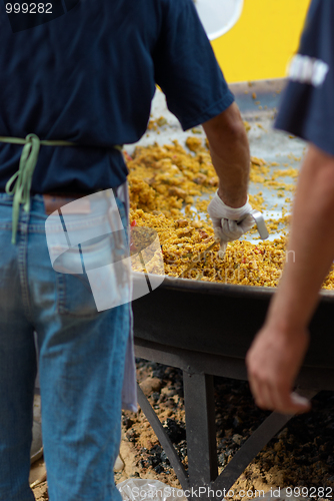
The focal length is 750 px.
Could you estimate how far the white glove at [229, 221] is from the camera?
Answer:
It's about 156.4cm away.
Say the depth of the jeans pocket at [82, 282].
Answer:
Maybe 117.1cm.
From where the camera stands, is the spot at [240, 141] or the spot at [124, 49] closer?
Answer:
Closer: the spot at [124, 49]
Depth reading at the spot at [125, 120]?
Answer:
The depth is 119.0cm.
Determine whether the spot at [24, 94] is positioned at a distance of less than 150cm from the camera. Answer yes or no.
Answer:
yes
